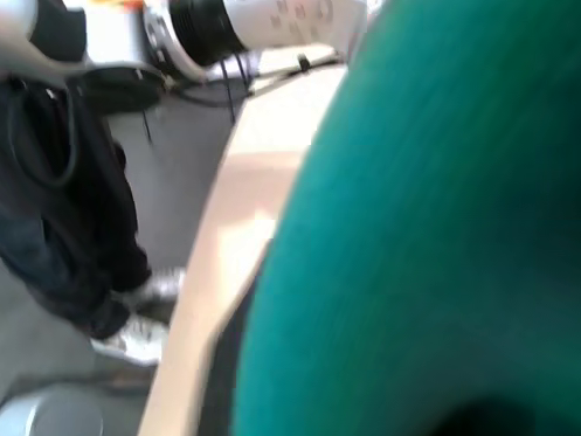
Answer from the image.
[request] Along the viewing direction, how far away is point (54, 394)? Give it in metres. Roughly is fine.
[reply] 0.37m.
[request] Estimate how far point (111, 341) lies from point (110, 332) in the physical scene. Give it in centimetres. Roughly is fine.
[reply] 3cm.
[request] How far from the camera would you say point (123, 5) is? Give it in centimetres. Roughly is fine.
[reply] 32cm.
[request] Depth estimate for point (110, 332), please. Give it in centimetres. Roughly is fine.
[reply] 103cm.
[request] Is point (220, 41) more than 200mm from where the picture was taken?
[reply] Yes.
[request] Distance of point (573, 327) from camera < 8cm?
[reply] Yes.
